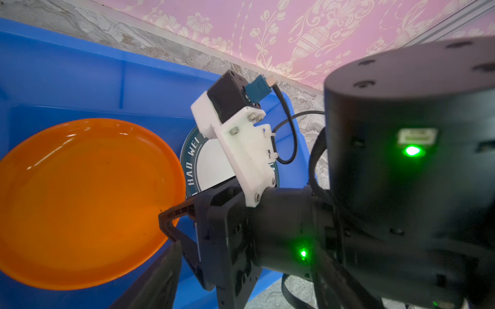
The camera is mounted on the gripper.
side offset from the fingertips to the orange plate @ (91, 178):
6.2 inches left
alignment offset from the tool axis to the plastic bin @ (67, 78):
6.7 inches left, 2.8 inches up
camera range to the plastic bin @ (67, 78):
6.6 inches
